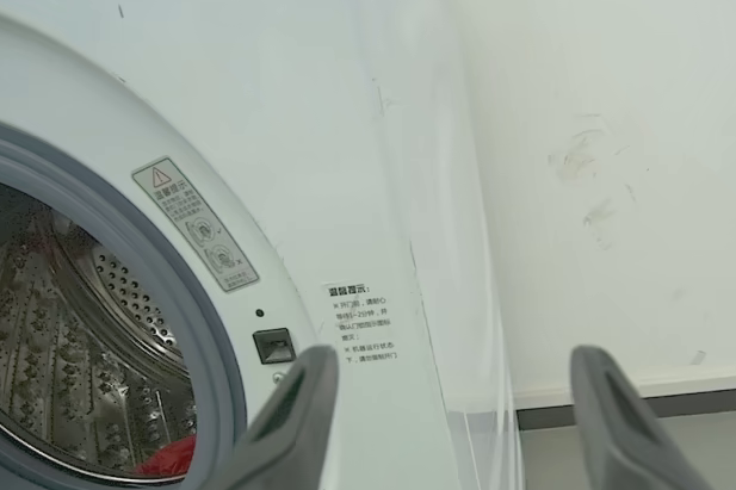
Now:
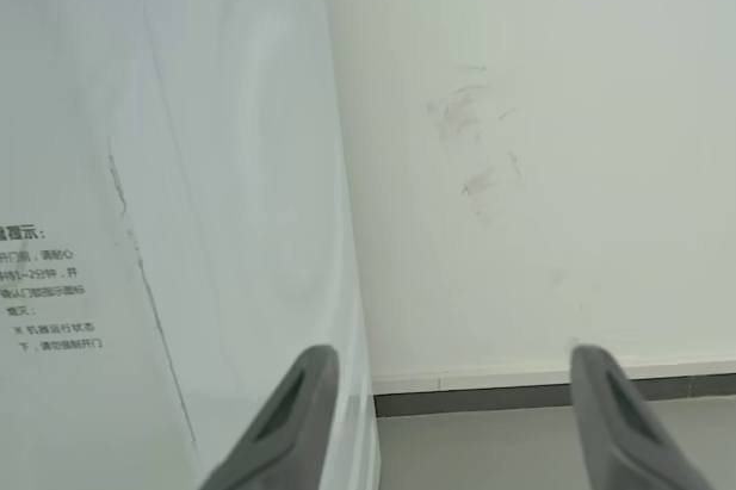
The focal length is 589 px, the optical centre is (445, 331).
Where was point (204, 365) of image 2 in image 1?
[446, 369]
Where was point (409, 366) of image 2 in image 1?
[547, 382]
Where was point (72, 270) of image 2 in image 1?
[383, 310]
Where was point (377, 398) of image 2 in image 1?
[519, 413]
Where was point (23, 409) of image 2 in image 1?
[341, 401]
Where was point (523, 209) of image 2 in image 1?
[641, 233]
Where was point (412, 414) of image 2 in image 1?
[546, 427]
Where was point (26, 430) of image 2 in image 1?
[341, 416]
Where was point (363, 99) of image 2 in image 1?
[493, 153]
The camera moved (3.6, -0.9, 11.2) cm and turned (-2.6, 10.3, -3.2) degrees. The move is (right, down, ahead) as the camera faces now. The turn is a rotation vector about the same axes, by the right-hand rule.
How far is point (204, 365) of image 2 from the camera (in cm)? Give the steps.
Match in image 1: (446, 369)
Lens distortion: small
Corrected for the turn = (446, 369) rotated by (2.6, -10.3, 3.2) degrees = (338, 340)
Parallax in x = 338 - 204 = 134 px
Pixels from centre = 338 - 445 = -107 px
Depth = (focal length * move right - pixels from centre * move ahead) / parallax = (589 * 3.6 - (-107) * 11.2) / 134 = (2120.4 - (-1198.4)) / 134 = 3318.8 / 134 = 24.8 cm
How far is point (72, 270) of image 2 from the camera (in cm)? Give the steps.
Match in image 1: (383, 310)
Lens distortion: small
Corrected for the turn = (383, 310) rotated by (2.6, -10.3, 3.2) degrees = (274, 275)
Parallax in x = 274 - 72 = 202 px
Pixels from centre = 274 - 445 = -171 px
Depth = (focal length * move right - pixels from centre * move ahead) / parallax = (589 * 3.6 - (-171) * 11.2) / 202 = (2120.4 - (-1915.2)) / 202 = 4035.6 / 202 = 20.0 cm
